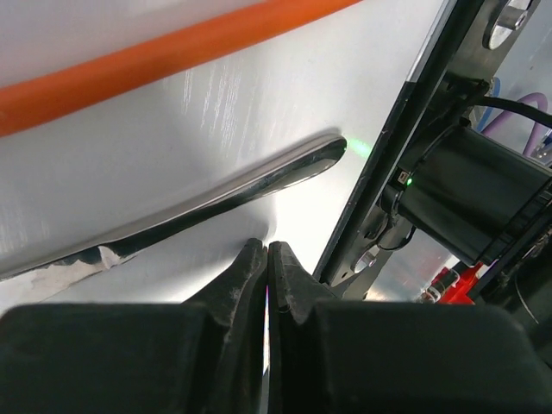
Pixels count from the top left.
### Is the gripper currently to the right of the orange rod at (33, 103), so that it must move left?
A) No B) Yes
B) Yes

### With respect to the gripper, is the shiny metal utensil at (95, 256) located on the left or on the right?
A) left B) right
A) left

### Estimate the camera's range to the orange rod.
A) 12 centimetres B) 6 centimetres
B) 6 centimetres

